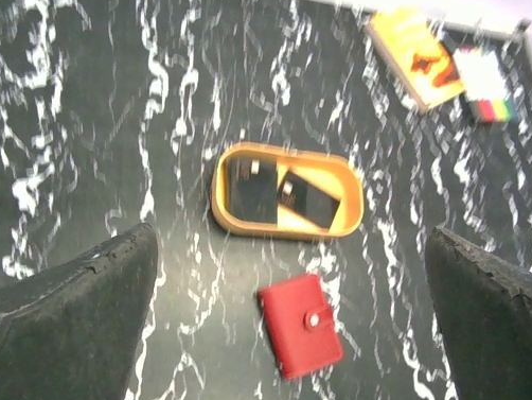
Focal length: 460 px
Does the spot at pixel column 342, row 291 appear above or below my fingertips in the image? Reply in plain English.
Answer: In the image, the spot at pixel column 342, row 291 is below the fingertips.
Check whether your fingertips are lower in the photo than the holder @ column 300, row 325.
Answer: No.
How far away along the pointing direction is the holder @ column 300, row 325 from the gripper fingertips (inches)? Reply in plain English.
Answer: The remaining forward travel before the fingers are even with the holder @ column 300, row 325 is 5.0 inches.
